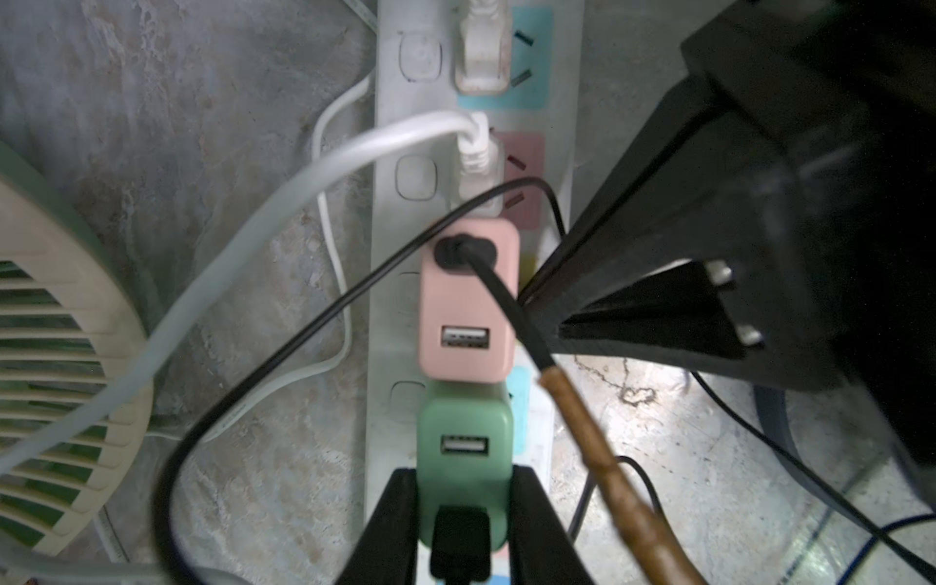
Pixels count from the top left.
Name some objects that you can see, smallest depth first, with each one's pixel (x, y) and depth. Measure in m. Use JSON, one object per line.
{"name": "pink USB charger", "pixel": [465, 335], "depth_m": 0.084}
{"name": "white power plug", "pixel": [483, 64], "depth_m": 0.116}
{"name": "white power strip", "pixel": [535, 120], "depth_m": 0.124}
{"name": "black cable", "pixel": [576, 522], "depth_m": 0.162}
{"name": "white cable", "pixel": [114, 550], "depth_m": 0.182}

